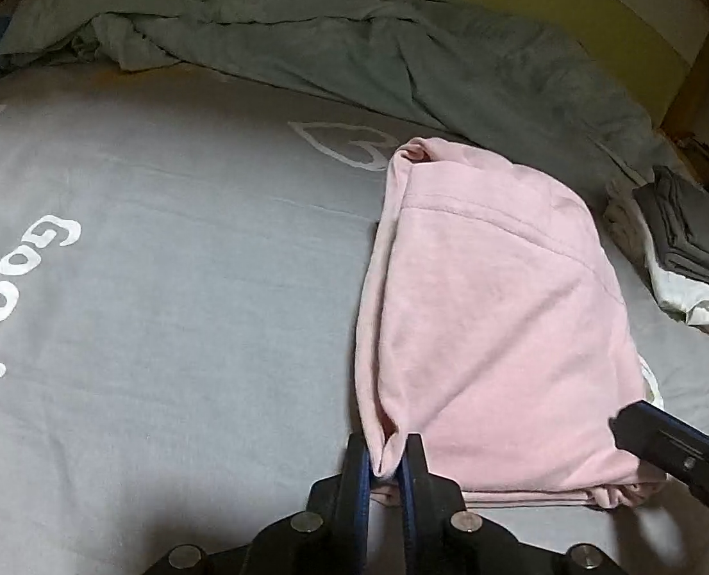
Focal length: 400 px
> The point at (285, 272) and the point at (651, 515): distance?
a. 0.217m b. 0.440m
a
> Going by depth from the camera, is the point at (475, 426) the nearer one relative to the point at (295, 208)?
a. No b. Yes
b
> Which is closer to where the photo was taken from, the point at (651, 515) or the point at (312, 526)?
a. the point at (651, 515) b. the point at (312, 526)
b
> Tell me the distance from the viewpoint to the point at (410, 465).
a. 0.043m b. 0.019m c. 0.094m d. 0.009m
c
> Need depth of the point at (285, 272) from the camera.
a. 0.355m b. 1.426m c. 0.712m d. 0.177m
d
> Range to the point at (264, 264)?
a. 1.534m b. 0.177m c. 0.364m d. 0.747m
b
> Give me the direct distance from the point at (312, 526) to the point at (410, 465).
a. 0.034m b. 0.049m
a
